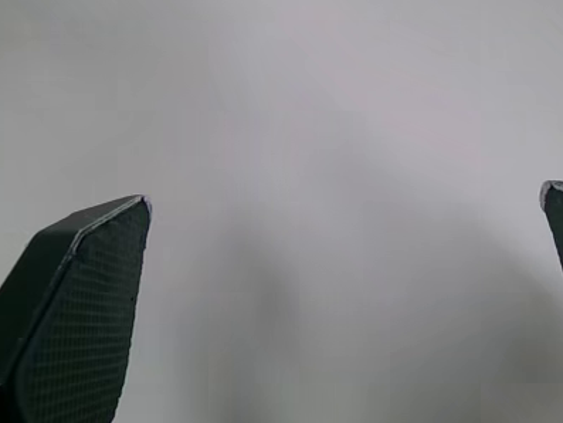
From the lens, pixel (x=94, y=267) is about eight centimetres away.
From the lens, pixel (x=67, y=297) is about seven centimetres away.
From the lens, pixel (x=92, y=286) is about eight centimetres away.
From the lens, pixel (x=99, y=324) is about eight centimetres away.
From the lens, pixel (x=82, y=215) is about eight centimetres away.
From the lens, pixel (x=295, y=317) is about fourteen centimetres away.
